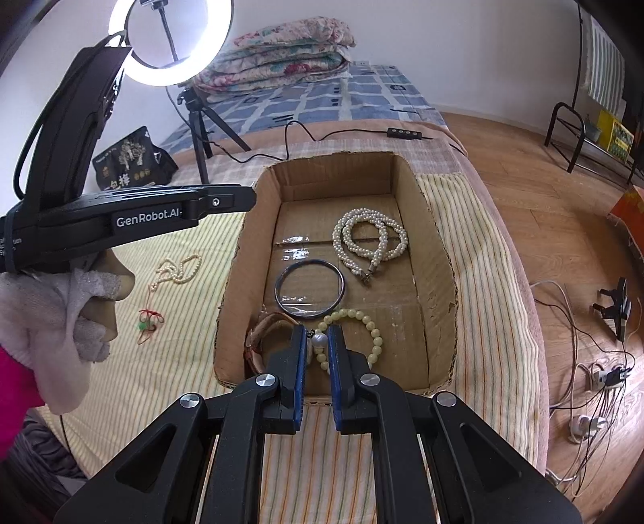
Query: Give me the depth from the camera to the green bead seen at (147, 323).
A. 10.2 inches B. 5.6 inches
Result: A
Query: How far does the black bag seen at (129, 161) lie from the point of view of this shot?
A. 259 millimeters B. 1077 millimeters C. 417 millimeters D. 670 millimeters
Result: C
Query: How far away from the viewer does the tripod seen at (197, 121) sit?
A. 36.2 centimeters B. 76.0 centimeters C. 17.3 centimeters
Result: A
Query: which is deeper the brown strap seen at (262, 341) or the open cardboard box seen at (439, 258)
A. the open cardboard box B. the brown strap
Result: B
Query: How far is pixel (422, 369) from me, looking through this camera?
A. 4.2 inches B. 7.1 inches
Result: B
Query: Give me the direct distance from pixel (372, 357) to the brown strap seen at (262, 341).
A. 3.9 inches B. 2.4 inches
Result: A
